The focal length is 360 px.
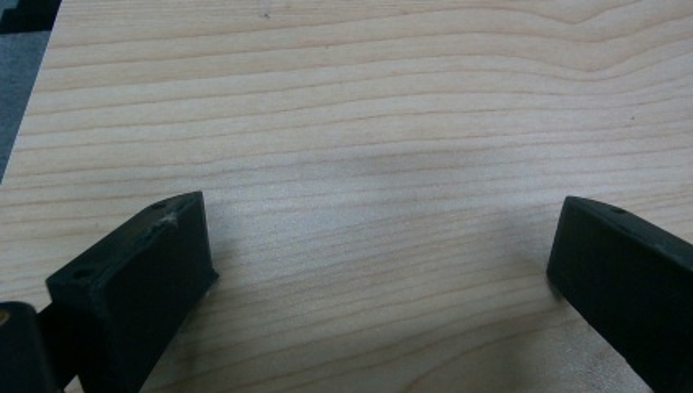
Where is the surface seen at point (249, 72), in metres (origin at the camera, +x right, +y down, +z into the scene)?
(-0.036, -0.046, 0.132)

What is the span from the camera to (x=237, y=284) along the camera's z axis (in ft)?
0.344

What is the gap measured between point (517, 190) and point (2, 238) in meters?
0.162

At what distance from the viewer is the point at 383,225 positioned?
0.112 m

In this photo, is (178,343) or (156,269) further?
(178,343)

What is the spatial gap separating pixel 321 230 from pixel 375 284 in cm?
2.3

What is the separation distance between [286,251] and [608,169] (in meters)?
0.109

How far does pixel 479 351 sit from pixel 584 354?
0.030 m

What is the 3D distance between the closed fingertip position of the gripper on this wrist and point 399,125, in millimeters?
35

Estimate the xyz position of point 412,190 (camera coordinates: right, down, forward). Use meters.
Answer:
(0.021, -0.002, 0.116)

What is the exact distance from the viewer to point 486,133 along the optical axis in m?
0.122

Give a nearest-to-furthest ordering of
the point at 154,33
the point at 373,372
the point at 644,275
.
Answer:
the point at 644,275 → the point at 373,372 → the point at 154,33

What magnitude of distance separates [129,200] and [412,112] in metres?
0.099

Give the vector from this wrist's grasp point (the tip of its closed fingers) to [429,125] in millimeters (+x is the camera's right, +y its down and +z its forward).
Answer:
(19, -32, 10)

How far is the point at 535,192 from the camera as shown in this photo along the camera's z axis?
11.5 cm

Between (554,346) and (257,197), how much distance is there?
0.325 ft

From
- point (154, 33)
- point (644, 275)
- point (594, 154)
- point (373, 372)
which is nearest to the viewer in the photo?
point (644, 275)

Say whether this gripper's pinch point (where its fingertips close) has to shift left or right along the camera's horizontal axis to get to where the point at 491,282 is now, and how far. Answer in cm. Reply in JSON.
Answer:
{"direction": "right", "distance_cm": 3.4}

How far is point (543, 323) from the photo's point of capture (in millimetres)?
103

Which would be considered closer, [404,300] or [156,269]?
[156,269]

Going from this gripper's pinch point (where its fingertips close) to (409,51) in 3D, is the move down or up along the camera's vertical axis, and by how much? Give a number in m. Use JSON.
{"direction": "up", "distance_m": 0.063}

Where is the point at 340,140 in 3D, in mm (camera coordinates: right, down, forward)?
(-2, -19, 121)

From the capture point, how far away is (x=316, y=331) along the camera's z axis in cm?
10.1

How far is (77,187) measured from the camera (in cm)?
11.4

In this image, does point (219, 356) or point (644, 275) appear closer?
point (644, 275)

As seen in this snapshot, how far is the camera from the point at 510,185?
0.380 feet

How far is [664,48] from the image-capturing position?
141mm
